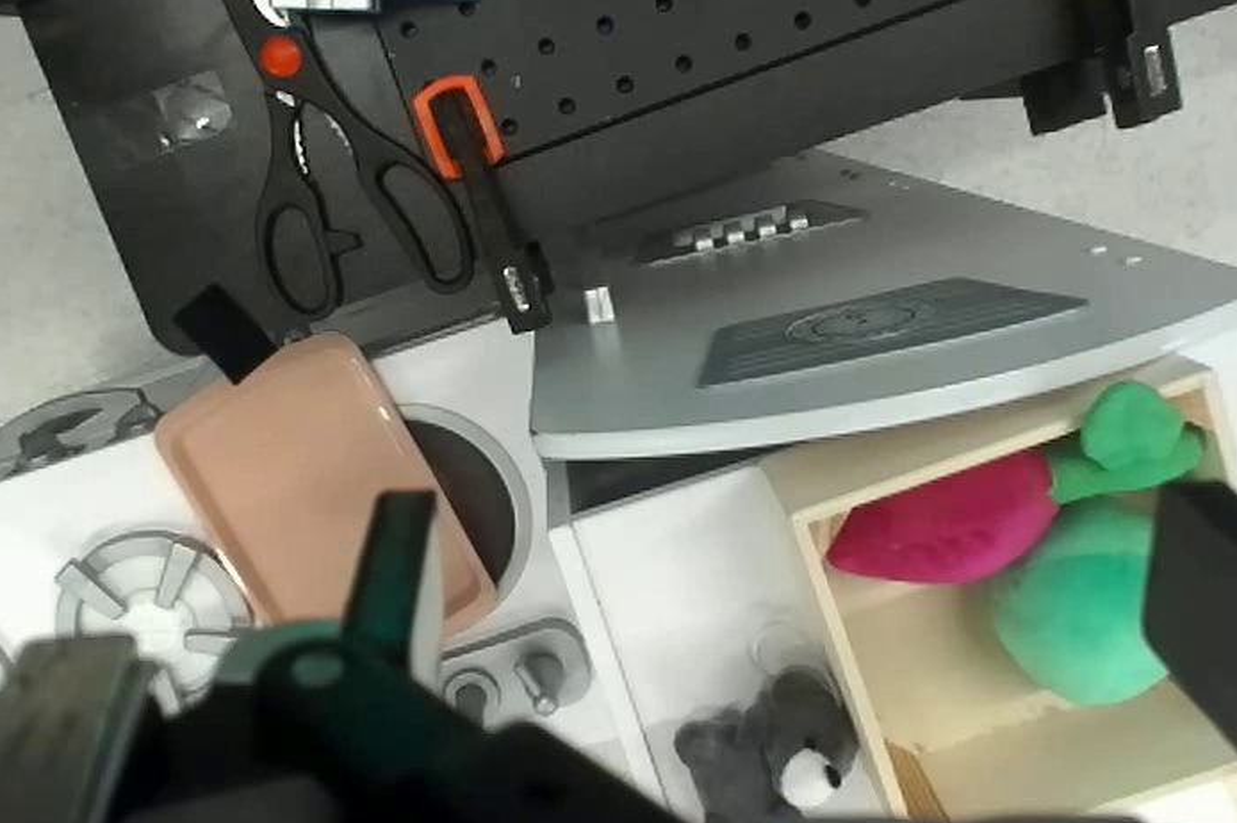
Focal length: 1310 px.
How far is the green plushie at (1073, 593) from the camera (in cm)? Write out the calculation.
Real span ≈ 6.3 cm
Endpoints: (1065, 509), (1084, 704)
Span in pixels = √((1084 - 1065)² + (704 - 509)²) = 196 px
Distance = focal length × real span / span in pixels = 1310 × 6.3 / 196 = 42.1 cm
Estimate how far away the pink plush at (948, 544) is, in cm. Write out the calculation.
Real span ≈ 3.4 cm
Endpoints: (927, 483), (961, 582)
Span in pixels = √((961 - 927)² + (582 - 483)²) = 105 px
Distance = focal length × real span / span in pixels = 1310 × 3.4 / 105 = 42.4 cm
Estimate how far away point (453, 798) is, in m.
0.089
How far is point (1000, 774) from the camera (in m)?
0.458
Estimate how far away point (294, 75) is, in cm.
54.5
